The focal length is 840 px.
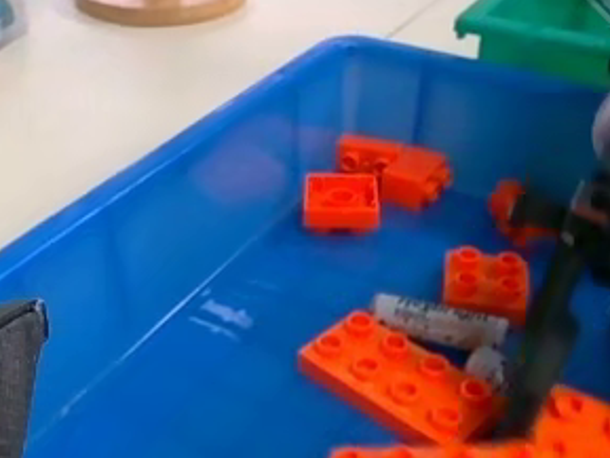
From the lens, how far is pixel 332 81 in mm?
374

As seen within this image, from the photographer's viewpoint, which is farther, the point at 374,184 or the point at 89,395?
the point at 374,184

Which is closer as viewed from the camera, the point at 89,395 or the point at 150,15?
the point at 89,395

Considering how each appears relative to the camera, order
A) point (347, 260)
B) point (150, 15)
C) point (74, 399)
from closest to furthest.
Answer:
point (74, 399)
point (347, 260)
point (150, 15)

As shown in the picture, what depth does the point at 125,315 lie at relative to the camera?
27.3 cm

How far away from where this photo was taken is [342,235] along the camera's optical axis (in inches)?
13.60

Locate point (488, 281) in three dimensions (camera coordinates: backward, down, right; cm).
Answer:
(-30.6, 2.0, 6.6)

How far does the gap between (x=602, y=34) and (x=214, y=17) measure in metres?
0.27

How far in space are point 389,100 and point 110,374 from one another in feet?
0.60

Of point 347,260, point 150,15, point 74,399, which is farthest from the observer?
point 150,15

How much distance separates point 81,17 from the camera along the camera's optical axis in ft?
1.92

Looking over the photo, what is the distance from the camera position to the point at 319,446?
0.814 feet

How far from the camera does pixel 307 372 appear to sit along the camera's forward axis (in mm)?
272

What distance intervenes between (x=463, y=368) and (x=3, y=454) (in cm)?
21.4

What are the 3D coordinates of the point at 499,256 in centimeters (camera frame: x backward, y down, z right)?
(-31.2, 1.1, 7.1)

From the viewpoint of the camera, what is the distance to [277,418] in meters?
0.26

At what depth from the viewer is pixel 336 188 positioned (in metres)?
0.36

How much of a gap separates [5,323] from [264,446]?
0.17 meters

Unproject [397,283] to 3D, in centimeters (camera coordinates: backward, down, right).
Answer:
(-31.9, 2.1, 3.5)

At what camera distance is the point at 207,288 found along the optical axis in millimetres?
313

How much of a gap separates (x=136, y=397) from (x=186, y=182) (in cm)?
7.6

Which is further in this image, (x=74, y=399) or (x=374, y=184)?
(x=374, y=184)

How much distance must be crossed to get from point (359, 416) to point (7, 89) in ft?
1.08
